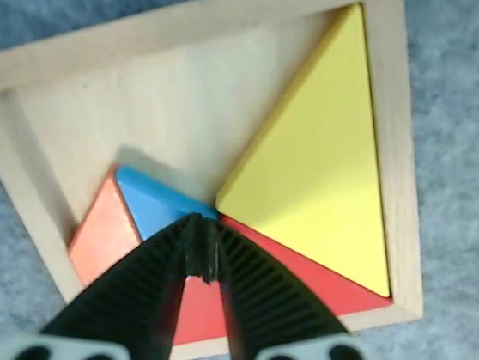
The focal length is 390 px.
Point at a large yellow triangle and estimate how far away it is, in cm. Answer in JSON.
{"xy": [322, 172], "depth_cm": 11.3}
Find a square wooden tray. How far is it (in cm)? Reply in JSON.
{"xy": [202, 28], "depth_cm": 9.9}
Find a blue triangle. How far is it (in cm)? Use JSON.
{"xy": [154, 206], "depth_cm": 11.7}
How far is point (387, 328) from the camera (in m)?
0.15
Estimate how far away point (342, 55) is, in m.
0.10
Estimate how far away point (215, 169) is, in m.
0.12
